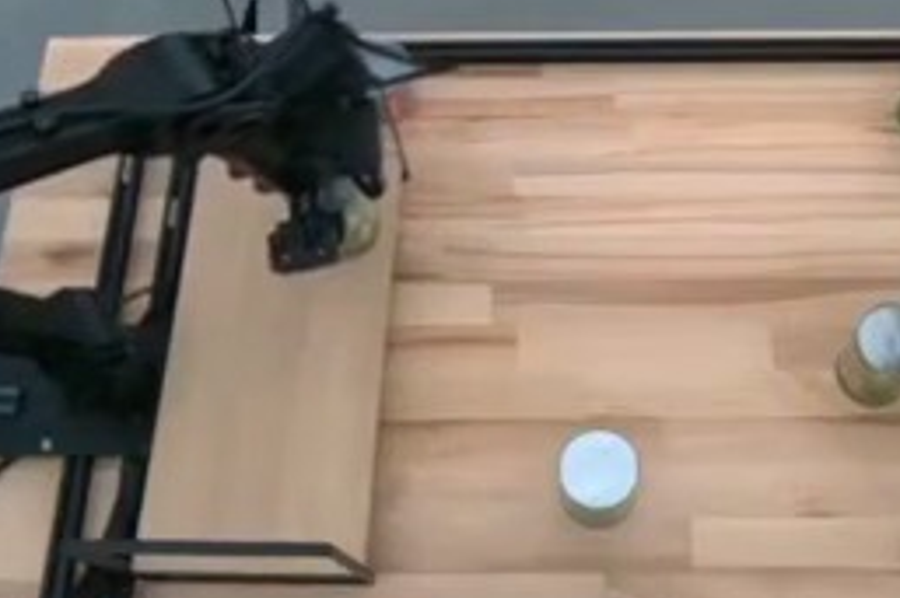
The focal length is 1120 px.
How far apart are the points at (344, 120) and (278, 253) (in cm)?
11.9
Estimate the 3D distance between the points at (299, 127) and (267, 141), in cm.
4.7
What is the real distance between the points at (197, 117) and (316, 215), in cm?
17.2
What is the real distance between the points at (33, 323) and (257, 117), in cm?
25.1
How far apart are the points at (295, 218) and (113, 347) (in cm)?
18.3
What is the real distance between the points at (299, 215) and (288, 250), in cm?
3.1
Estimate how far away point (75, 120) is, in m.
0.713
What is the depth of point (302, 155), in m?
0.868
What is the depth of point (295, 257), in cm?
88.9
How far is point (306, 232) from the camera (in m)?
0.893
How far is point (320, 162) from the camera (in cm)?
87.8
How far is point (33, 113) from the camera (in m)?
0.708
